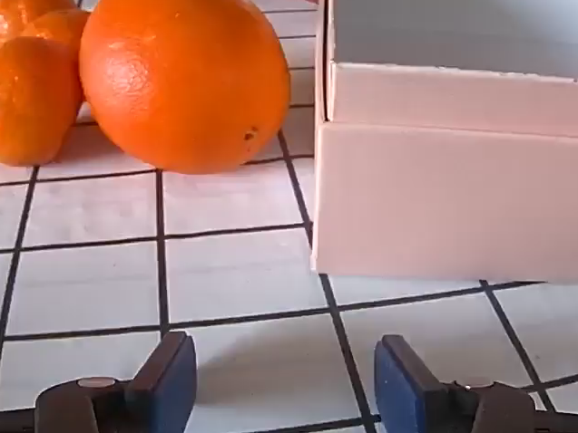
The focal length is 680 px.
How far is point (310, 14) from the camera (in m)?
0.38
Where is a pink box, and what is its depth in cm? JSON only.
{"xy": [504, 82], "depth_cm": 16.6}
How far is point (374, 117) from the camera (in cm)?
17.3
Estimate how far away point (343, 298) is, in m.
0.20
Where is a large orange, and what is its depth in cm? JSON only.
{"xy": [181, 62], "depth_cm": 20.7}
